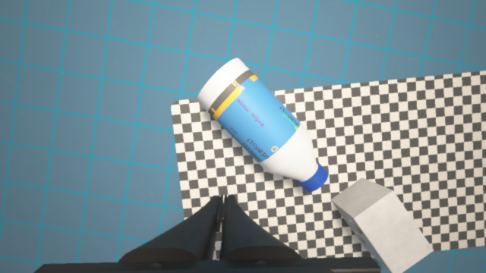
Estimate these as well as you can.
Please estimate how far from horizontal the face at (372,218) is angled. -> Approx. 0 deg.
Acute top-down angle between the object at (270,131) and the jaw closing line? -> Approx. 46 deg.
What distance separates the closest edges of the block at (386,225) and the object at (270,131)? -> Approx. 0.044 m.
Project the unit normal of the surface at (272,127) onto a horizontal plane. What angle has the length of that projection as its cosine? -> Approx. 85 deg.
